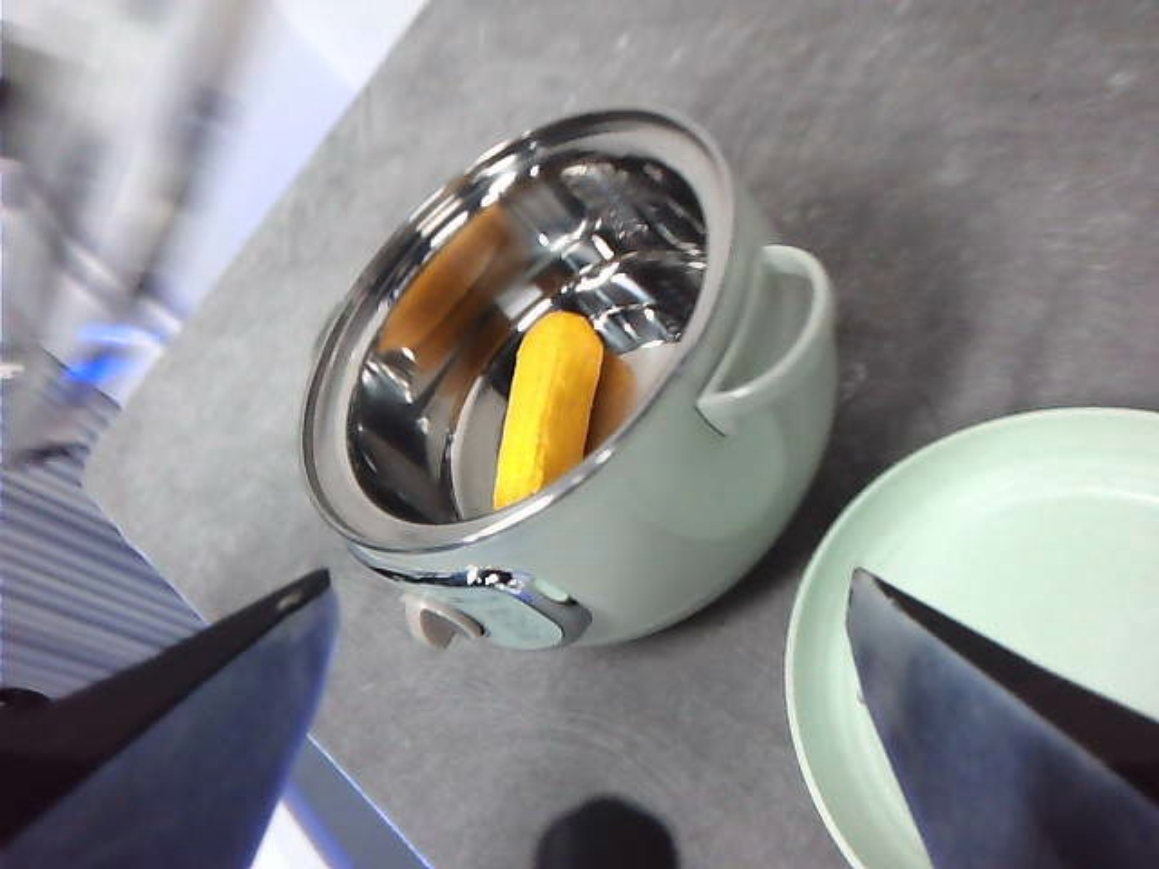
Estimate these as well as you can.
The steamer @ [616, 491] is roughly 0.210 metres across.
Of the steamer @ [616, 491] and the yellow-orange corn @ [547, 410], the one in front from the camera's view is the steamer.
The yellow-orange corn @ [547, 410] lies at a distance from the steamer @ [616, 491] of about 0.104 metres.
